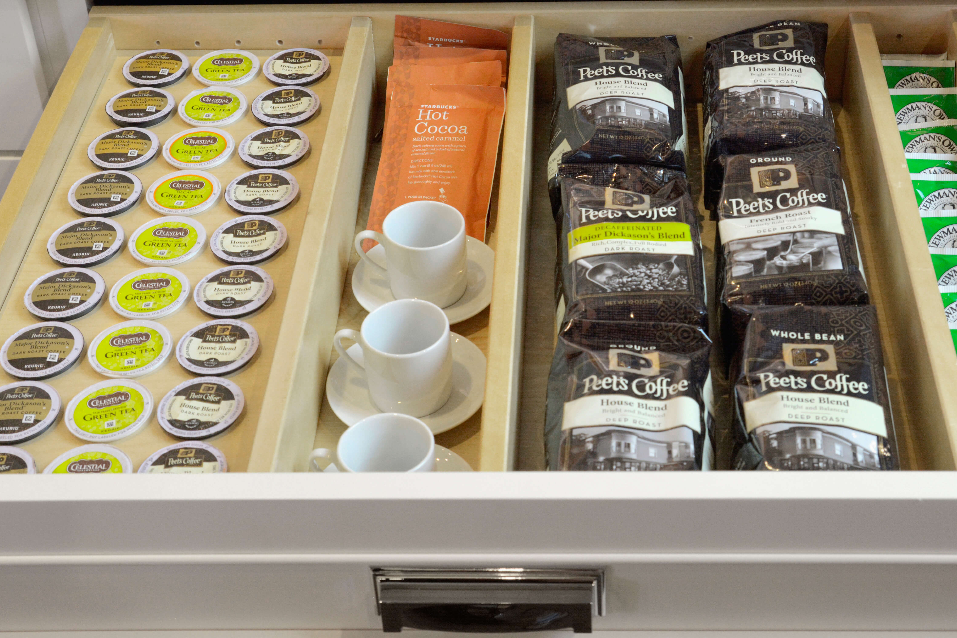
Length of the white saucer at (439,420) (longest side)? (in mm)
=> It measures roughly 98 mm.
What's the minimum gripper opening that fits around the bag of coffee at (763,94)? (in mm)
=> Something like 108 mm.
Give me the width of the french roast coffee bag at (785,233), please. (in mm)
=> 85 mm, roughly.
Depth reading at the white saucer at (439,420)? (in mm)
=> About 956 mm from the camera.
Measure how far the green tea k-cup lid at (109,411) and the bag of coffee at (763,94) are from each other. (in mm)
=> Roughly 477 mm in a straight line.
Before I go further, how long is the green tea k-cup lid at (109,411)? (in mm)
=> around 53 mm
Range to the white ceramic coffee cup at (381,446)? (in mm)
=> 911 mm or so.
